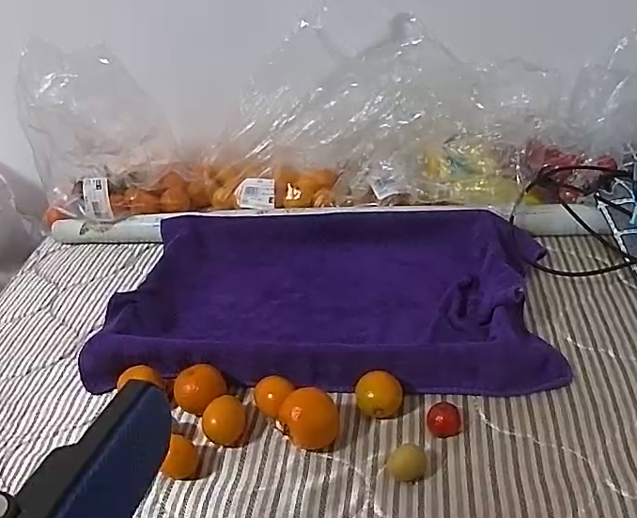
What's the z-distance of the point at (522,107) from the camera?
Approximately 0.592 m.
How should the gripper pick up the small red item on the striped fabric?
Gently, without squeezing hard
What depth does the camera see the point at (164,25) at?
Approximately 0.702 m.
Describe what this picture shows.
Several round fruits lie on a striped quilted cover in front of a purple cloth, with clear plastic bags of produce behind it and part of a dark gripper at the lower left.
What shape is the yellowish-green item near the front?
Round, like a small ball
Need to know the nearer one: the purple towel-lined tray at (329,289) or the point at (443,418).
The point at (443,418).
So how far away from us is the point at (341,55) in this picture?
Approximately 0.662 m.
